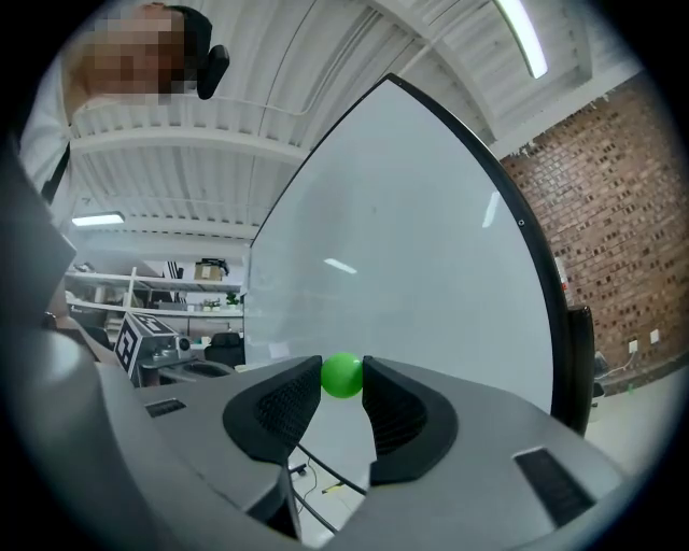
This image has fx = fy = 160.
- How far is the little green magnet at column 343, row 376 from me, looking through this camera, in millimeters?
- 98 mm
- How far is the spot at column 453, row 330 from me, looking through this camera, in millimeters?
- 157 mm
- How far is the spot at column 418, row 341 from me, looking through this camera, in millimeters?
- 187 mm
- How far is the spot at column 468, row 359 from me, looking through this camera, in millimeters?
- 139 mm
- How far is the spot at column 225, row 328 from me, looking through this camera, in millimeters?
- 3039 mm
- How far is the spot at column 237, row 144 from me, looking through this camera, in millimeters?
- 1202 mm
- distance camera the spot at column 309, row 295
Give it in millimeters.
- 383 mm
- distance camera the spot at column 379, row 153
Give it in millimeters.
- 269 mm
